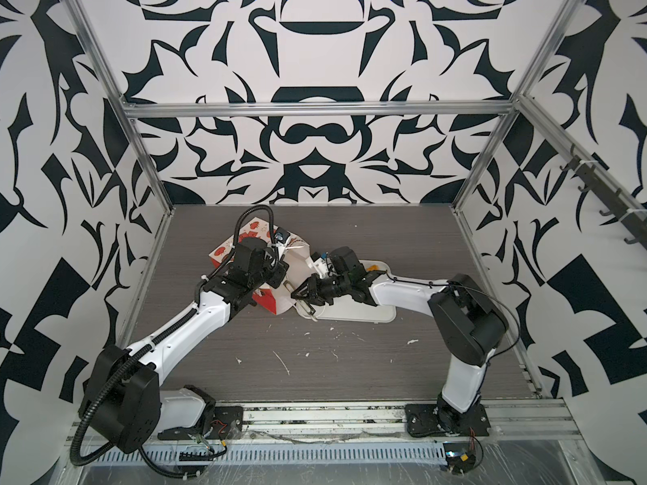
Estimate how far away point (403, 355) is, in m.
0.862
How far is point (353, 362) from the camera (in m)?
0.852
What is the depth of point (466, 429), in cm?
68.6
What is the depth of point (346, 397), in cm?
79.1
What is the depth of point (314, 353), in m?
0.863
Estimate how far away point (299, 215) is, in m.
1.265
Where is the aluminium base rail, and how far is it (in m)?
(547, 421), 0.767 m
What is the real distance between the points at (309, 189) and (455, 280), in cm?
77.4
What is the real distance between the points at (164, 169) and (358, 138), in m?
0.717
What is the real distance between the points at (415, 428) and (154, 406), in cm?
60.8
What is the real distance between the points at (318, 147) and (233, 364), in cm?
75.1
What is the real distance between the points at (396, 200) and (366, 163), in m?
0.243
